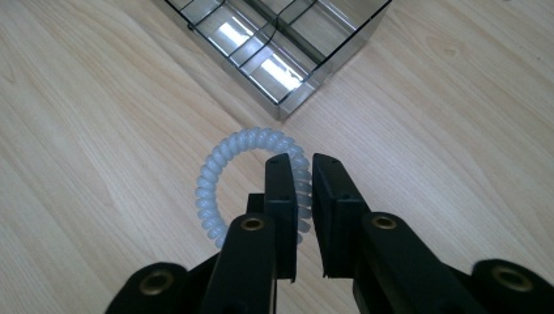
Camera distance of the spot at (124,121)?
About 23.4 centimetres from the camera.
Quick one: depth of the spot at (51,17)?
The depth is 25.5 centimetres.
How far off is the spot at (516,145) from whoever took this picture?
Roughly 23.4 centimetres.
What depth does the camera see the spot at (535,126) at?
Looks like 23.8 centimetres.
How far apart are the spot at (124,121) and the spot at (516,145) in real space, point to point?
About 32.6 centimetres, straight-line.
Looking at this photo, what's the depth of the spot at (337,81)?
The depth is 24.4 centimetres.
